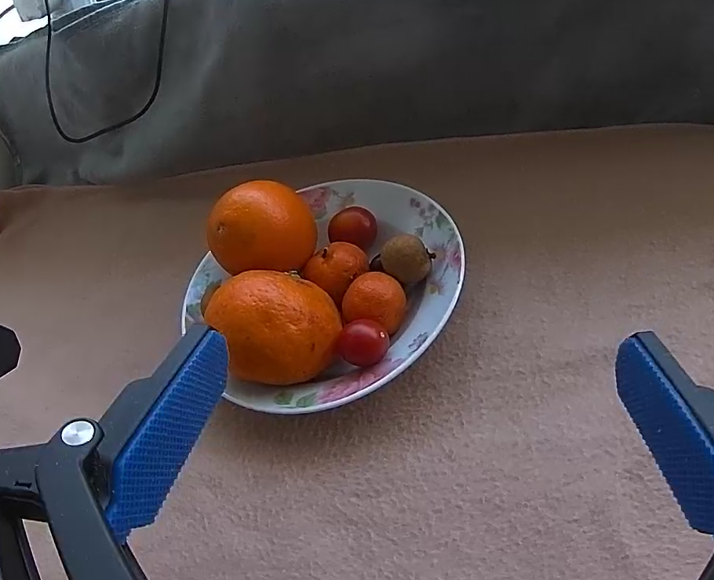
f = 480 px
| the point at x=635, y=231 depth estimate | 0.27 m |
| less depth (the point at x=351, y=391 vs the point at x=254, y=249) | The point at x=351, y=391 |
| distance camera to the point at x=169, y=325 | 0.33 m |
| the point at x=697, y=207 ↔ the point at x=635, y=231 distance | 0.05 m |
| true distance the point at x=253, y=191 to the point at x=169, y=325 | 0.13 m |
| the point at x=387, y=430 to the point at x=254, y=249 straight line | 0.12 m |
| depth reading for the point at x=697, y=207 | 0.27 m |
